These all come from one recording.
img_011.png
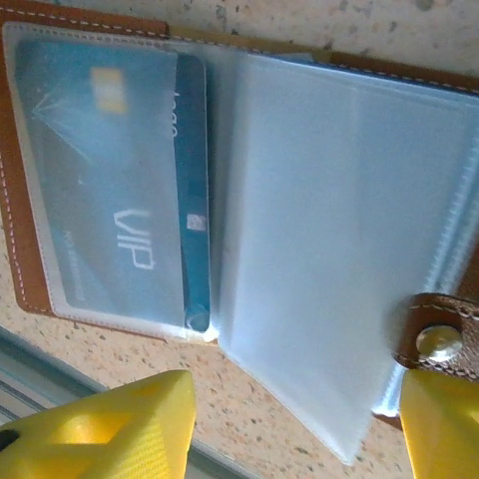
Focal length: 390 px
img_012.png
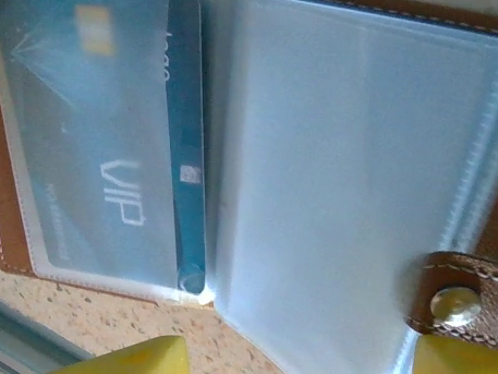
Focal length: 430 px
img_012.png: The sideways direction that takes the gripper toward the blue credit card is left.
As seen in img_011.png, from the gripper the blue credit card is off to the left.
